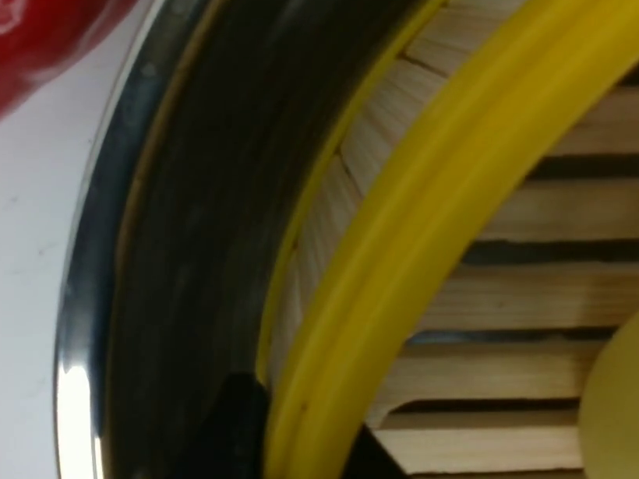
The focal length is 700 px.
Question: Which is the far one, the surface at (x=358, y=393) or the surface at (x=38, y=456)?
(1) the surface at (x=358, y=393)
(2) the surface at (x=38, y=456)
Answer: 2

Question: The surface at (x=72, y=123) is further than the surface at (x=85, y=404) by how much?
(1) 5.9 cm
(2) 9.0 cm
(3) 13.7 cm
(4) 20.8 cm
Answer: 1

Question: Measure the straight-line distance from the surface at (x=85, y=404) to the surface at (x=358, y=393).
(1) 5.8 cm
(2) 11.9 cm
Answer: 1

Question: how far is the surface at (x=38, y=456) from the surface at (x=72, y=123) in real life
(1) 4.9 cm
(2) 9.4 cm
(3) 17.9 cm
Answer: 2

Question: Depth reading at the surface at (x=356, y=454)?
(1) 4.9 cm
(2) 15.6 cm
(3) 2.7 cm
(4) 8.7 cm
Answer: 4

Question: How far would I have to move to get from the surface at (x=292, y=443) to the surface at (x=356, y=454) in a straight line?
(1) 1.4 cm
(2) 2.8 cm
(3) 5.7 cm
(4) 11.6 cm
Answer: 1

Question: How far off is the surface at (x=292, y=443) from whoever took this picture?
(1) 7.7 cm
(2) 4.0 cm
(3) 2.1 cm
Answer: 1

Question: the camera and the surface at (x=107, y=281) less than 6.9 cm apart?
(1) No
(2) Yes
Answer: 1

